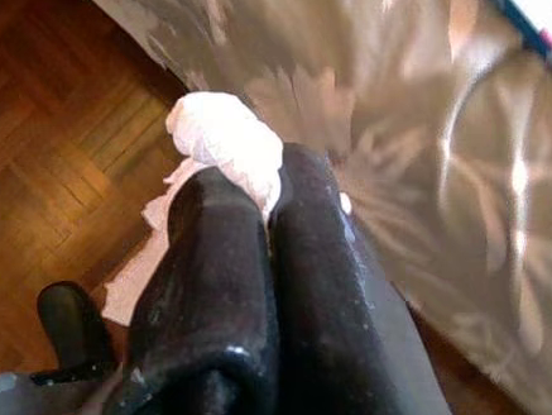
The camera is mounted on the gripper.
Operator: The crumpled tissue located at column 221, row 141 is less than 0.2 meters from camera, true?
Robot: Yes
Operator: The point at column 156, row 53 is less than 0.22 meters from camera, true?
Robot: No
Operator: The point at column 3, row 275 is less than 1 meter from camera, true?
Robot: Yes
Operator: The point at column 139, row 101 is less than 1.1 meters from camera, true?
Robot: Yes
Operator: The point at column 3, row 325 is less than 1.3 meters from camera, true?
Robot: Yes
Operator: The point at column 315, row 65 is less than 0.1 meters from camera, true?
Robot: No
